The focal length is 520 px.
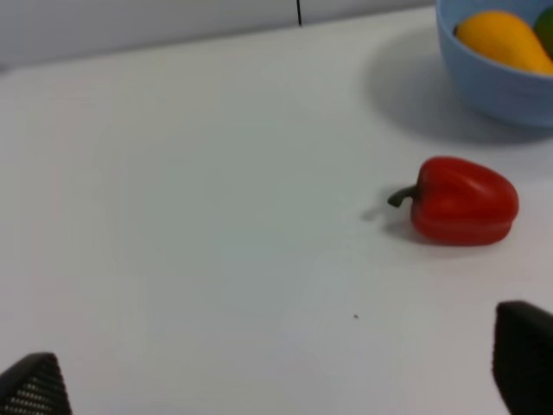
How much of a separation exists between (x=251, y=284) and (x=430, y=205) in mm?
163

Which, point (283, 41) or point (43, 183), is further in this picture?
point (283, 41)

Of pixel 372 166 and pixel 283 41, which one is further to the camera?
pixel 283 41

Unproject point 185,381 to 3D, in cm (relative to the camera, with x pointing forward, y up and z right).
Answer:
(39.6, -13.3, -6.8)

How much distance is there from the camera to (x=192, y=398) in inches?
15.25

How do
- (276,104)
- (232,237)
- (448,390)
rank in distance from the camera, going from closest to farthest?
1. (448,390)
2. (232,237)
3. (276,104)

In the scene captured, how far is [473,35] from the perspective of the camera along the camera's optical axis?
502 mm

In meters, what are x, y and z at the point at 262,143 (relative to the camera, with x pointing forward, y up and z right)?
(0.566, 0.066, -0.014)

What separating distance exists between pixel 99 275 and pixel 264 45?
1.239 feet

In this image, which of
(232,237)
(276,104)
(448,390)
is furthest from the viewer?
(276,104)

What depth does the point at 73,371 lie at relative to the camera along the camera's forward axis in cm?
40.9

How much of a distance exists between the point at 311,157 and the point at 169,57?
27.2cm

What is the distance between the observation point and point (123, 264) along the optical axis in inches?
18.68

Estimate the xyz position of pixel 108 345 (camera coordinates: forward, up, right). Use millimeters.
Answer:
(422, -112, -133)

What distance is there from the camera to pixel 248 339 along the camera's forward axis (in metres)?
0.415

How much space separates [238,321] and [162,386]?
75 mm

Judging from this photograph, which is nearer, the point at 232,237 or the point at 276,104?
the point at 232,237

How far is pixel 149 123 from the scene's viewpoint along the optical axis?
605 millimetres

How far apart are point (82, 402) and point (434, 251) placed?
305 millimetres

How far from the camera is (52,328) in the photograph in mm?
436

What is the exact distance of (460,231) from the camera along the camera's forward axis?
1.425ft

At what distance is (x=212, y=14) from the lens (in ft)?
2.280

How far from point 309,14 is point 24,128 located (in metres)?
0.387
